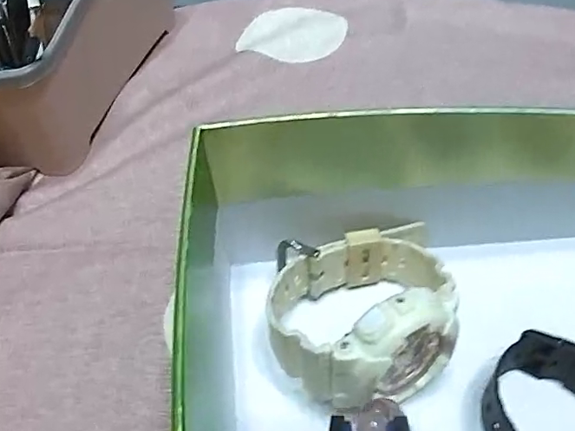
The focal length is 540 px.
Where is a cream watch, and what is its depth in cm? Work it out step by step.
Position in the image: (401, 342)
Edge pixels: (269, 332), (457, 306)
Apparent span = sqrt((457 - 269)^2 + (332 - 306)^2) = 190 px
Real span: about 5.9 cm
Distance = focal length * real span / apparent span = 540 * 5.9 / 190 = 16.8 cm
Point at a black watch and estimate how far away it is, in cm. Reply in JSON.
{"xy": [545, 358], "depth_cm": 18.3}
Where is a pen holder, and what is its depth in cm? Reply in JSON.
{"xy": [40, 115], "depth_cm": 20.4}
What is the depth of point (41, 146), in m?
0.219
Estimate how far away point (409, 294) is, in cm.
15.9
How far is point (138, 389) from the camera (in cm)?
18.1
